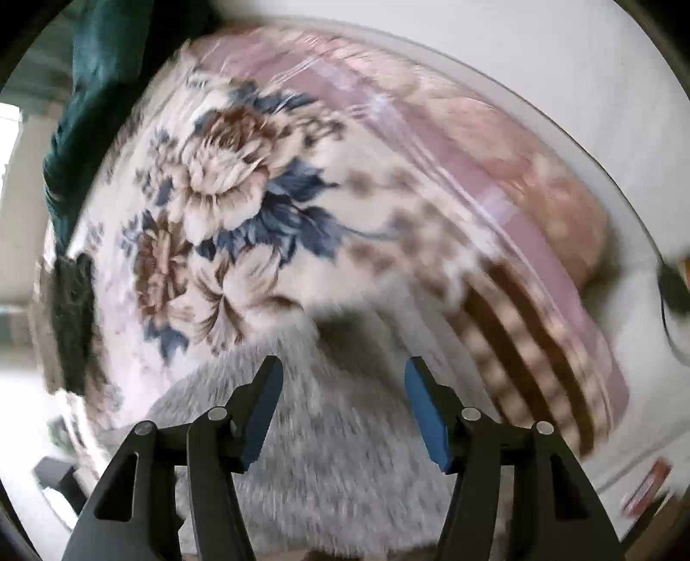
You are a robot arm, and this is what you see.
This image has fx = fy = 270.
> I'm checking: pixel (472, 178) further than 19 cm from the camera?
No.
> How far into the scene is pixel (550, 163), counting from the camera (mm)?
~135 mm.
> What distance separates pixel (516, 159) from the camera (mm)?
~144 mm.
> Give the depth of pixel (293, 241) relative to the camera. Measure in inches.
~7.2 in.
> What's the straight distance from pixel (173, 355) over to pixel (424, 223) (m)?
~0.256 m.
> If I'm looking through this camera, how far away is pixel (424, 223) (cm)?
~15.8 cm.
